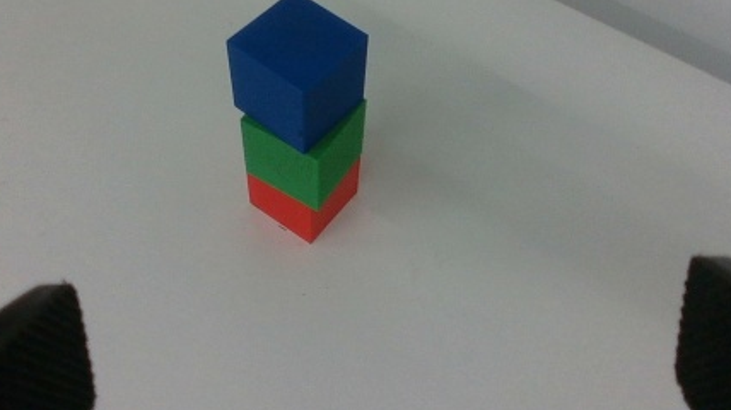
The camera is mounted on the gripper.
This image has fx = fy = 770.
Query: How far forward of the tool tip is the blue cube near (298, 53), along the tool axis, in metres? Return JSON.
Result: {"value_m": 0.272}
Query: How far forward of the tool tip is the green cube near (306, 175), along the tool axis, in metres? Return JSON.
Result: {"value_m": 0.293}
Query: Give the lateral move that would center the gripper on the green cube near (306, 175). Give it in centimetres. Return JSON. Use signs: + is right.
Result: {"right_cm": -3.4}
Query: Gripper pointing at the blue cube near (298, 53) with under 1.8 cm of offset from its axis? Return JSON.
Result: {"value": false}
